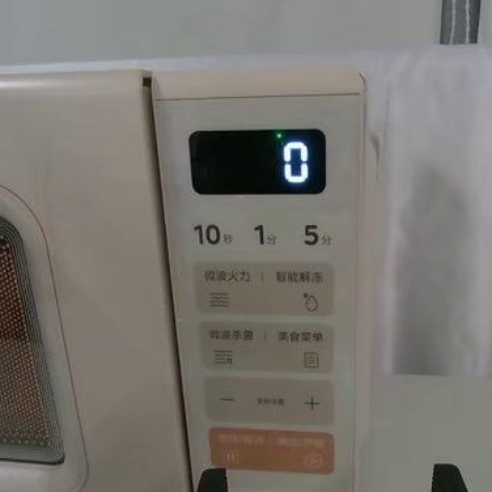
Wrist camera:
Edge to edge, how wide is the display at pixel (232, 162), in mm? 23 mm
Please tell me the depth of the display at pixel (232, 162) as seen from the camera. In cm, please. 19.8 cm
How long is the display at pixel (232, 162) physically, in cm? 5.2 cm
